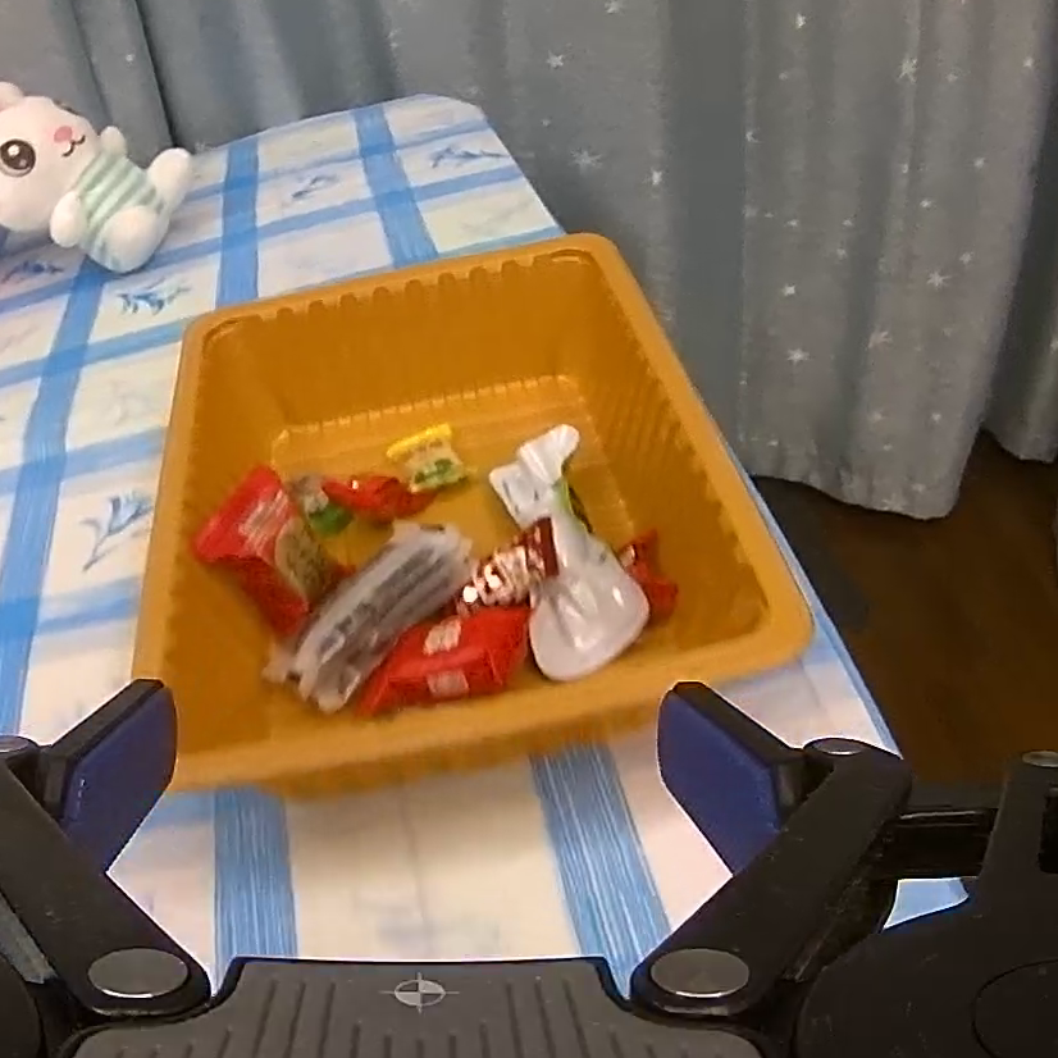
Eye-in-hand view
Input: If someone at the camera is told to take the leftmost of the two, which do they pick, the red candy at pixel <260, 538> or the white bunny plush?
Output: The white bunny plush
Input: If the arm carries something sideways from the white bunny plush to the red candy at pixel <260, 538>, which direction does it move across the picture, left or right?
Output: Right
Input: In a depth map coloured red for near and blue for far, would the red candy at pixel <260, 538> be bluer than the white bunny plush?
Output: No
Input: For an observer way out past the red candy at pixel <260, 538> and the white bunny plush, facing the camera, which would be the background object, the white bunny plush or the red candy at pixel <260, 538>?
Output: The red candy
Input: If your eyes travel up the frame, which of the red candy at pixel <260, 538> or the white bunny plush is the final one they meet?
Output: The white bunny plush
